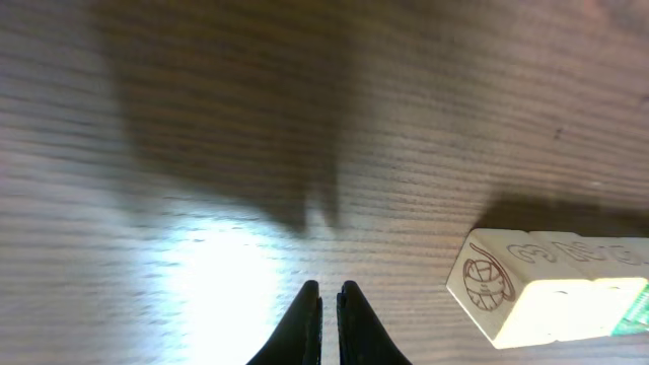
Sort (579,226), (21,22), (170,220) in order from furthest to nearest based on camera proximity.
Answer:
(579,226), (170,220), (21,22)

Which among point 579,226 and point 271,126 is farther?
point 579,226

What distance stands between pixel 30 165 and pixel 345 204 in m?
0.08

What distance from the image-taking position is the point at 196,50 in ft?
0.26

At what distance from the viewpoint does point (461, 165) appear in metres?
0.12

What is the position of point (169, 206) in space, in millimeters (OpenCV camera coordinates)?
(-44, 7, 92)

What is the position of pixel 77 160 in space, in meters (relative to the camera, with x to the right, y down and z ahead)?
(-0.062, -0.006, 0.081)

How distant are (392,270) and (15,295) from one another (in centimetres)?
11.9

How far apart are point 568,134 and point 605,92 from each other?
0.02 m

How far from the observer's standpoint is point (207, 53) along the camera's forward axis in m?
0.08

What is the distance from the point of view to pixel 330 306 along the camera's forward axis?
0.13m

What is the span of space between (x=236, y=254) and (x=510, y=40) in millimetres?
108

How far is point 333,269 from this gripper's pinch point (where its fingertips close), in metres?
0.02

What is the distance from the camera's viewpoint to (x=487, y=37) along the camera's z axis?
0.10 m

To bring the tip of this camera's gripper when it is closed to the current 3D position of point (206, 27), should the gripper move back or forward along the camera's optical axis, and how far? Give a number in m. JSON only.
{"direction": "back", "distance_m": 0.019}

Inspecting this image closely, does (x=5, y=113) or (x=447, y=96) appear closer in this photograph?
(x=5, y=113)

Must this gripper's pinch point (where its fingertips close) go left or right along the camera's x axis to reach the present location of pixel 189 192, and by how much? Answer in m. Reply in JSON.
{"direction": "left", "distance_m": 0.038}

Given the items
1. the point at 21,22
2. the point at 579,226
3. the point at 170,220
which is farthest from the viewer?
the point at 579,226

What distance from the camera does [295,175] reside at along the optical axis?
0.324ft

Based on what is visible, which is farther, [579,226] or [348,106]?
[579,226]

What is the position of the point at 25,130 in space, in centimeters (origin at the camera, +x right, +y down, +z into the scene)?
(-7.0, -1.2, 7.5)

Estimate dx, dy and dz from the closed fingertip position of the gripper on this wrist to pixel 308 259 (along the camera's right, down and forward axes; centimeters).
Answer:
(-0.5, -0.7, 1.9)

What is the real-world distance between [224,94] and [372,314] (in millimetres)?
64

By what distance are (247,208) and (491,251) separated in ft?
0.28

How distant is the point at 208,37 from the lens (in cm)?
7.7

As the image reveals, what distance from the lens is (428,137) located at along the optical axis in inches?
4.17

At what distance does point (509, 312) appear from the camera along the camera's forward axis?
4.19 inches
